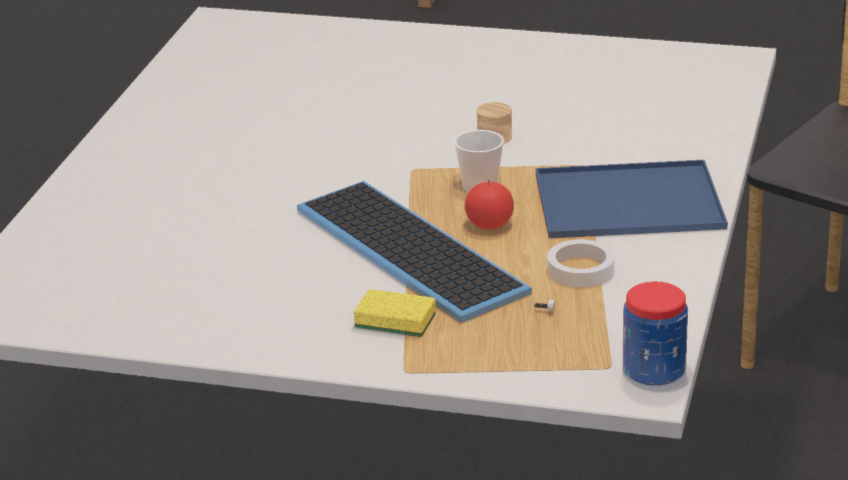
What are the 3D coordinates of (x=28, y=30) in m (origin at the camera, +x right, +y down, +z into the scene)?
(-1.158, -0.613, 6.008)

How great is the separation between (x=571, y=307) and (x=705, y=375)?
4.557 ft

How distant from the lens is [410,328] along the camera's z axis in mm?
2920

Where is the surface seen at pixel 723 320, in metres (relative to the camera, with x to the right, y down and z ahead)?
(0.655, 0.176, 4.491)

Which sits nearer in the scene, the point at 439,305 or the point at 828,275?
the point at 439,305

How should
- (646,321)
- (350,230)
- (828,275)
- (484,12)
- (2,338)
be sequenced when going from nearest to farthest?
(646,321)
(2,338)
(350,230)
(828,275)
(484,12)

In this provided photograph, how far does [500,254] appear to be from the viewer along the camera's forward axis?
312.1cm

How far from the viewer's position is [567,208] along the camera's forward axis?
10.611ft

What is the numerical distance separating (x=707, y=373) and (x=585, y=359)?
1.50 meters

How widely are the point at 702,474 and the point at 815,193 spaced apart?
1.945 feet

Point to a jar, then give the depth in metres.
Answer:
[655, 333], 2.750 metres

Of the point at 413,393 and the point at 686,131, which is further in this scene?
the point at 686,131

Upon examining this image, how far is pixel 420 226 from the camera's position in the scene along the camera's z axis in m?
3.17

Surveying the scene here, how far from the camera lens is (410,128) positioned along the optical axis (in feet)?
11.52

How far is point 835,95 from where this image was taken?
17.893 ft

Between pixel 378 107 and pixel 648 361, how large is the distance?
3.218 feet

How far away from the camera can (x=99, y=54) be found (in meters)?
5.84

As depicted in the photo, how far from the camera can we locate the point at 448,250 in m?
3.10
